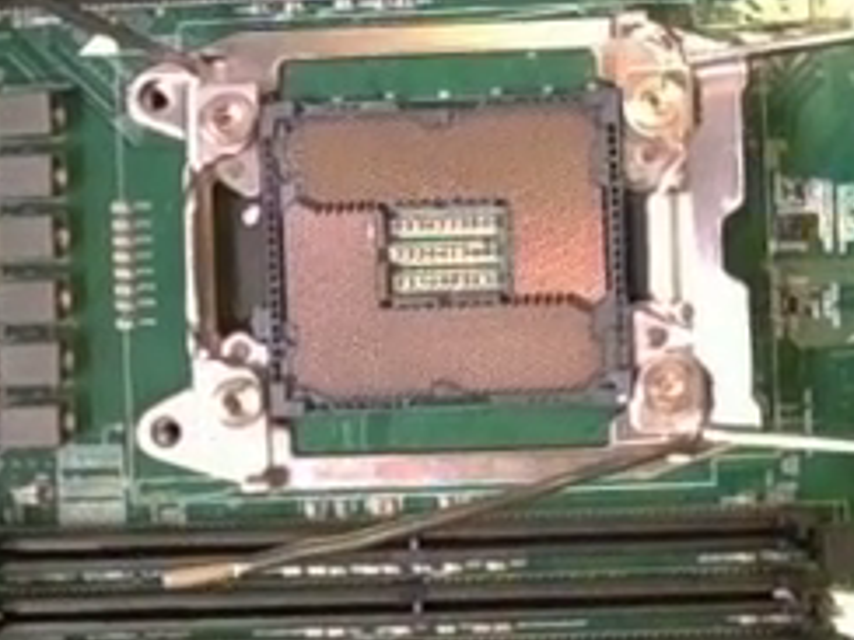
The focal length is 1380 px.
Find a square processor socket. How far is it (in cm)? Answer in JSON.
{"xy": [442, 232], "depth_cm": 22.9}
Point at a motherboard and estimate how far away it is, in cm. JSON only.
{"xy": [180, 152], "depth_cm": 23.3}
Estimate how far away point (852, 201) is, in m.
0.227
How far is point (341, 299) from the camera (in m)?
0.229
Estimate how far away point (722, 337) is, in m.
0.216
